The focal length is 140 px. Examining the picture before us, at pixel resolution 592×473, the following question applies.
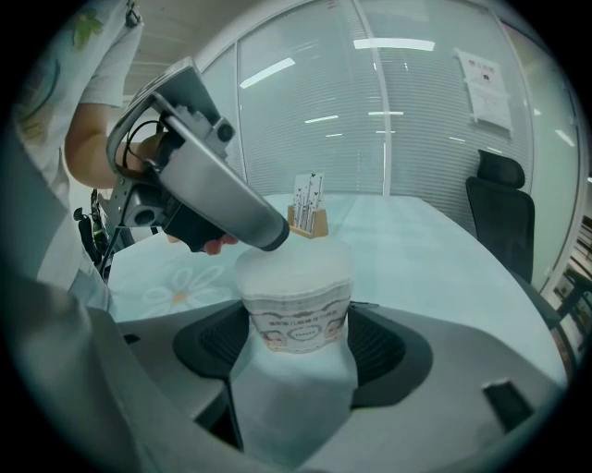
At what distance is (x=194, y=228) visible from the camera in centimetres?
11.3

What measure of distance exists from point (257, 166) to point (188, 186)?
3.739 ft

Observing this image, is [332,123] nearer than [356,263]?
No

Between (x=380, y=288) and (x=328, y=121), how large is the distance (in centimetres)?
91.8

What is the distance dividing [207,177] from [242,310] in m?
0.074

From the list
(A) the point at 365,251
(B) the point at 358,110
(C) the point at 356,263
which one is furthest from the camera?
(B) the point at 358,110

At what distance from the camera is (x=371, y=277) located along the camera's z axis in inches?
6.73

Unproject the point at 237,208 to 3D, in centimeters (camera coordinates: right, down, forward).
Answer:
(-3.4, -1.4, 7.6)

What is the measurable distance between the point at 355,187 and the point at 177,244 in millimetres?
890

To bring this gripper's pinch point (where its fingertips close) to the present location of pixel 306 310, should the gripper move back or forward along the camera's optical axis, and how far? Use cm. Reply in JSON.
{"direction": "back", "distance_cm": 3.2}

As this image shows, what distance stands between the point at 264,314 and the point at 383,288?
148 millimetres

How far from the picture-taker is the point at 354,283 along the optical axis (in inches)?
6.55

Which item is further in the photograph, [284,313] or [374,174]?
[374,174]

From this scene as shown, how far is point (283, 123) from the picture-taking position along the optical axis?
2.666ft

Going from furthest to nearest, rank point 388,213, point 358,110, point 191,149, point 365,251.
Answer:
1. point 358,110
2. point 388,213
3. point 365,251
4. point 191,149

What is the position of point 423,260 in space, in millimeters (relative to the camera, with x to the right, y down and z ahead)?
(209, 44, 181)

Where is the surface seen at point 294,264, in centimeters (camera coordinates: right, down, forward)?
(-0.1, 2.1, 9.1)

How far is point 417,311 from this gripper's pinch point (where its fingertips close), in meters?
0.140

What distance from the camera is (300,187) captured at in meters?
0.320

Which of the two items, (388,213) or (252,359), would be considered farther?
(388,213)

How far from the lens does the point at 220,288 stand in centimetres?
17.4

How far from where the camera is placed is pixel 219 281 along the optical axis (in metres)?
0.189

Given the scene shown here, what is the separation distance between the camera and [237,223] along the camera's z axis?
0.264ft

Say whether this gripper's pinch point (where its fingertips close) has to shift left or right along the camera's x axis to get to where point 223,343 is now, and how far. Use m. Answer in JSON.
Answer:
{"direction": "left", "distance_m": 0.024}

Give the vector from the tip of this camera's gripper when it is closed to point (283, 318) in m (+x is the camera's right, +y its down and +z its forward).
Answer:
(-0.001, -0.002, -0.031)

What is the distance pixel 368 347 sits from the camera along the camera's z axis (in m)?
0.045

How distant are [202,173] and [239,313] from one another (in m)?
0.076
